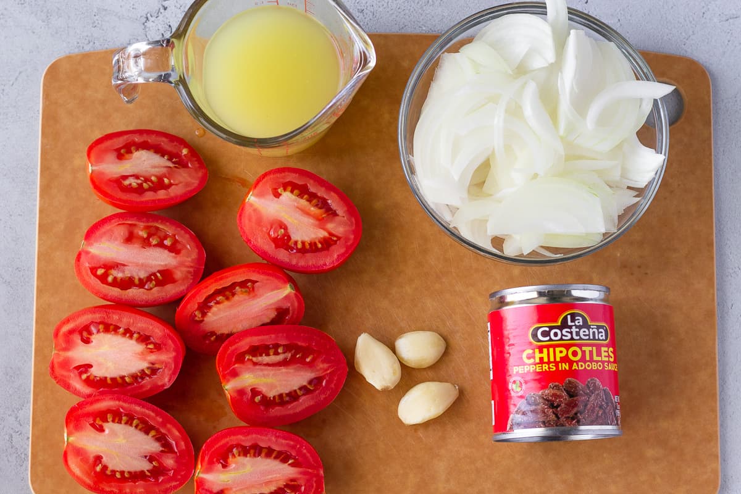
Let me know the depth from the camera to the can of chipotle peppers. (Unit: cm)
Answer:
About 51.7 centimeters.
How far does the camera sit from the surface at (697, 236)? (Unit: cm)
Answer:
It's about 58.8 centimeters away.
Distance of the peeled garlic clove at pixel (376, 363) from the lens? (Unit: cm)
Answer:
Roughly 57.1 centimeters from the viewpoint.
